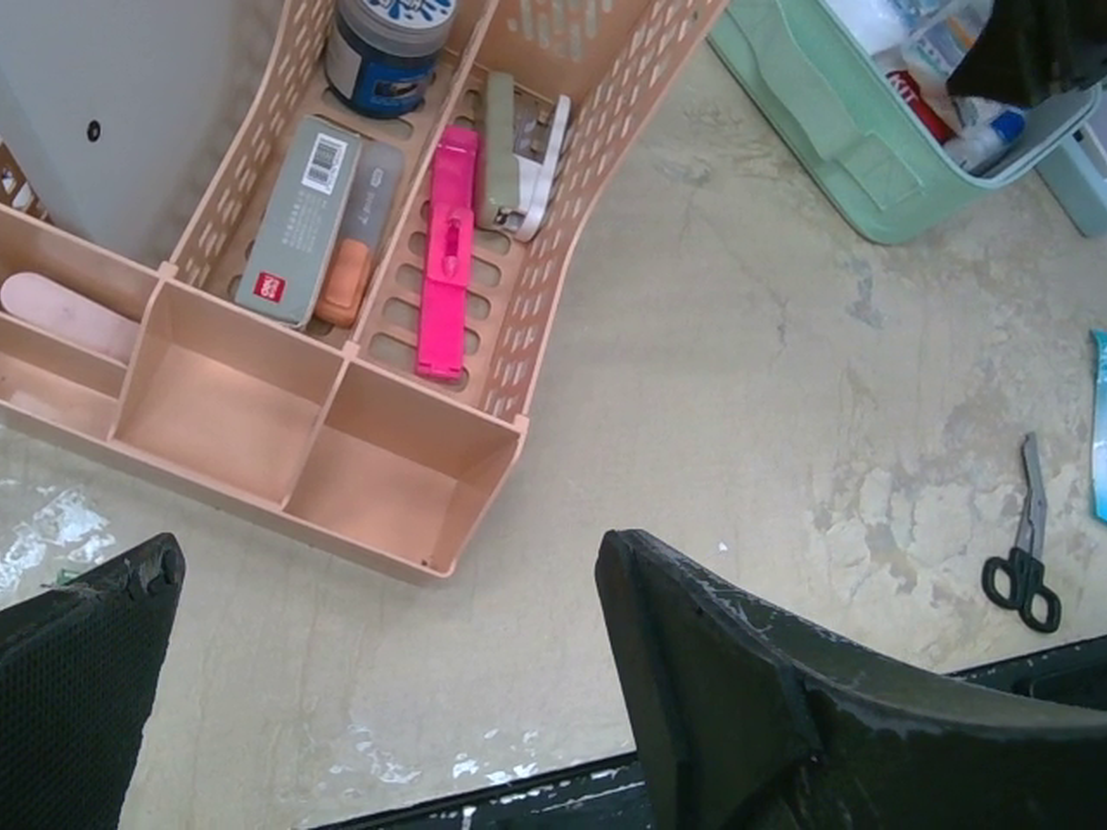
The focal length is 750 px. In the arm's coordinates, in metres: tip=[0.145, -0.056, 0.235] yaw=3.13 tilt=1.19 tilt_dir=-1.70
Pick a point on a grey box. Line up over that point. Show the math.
Grey box: pixel (287, 263)
Where the gripper would land: (288, 629)
Gap right in the picture ≈ -0.019 m
Gap up in the picture ≈ 0.159 m
Picture right, in the arm's axes = (cos(yaw), sin(yaw)) = (cos(3.13), sin(3.13)) = (-1.000, 0.012)
Picture up, in the arm's axes = (-sin(yaw), cos(yaw)) = (-0.012, -1.000)
Move = gap right × picture right + gap up × picture up = -0.019 × (-1.000, 0.012) + 0.159 × (-0.012, -1.000) = (0.017, -0.159) m
Target = tip + move = (0.145, -0.056) + (0.017, -0.159) = (0.162, -0.215) m
Distance to move = √(0.017² + (-0.159)²) = 0.160 m
Already lined up (within 0.02 m)? 0.160 ≥ 0.02, so no
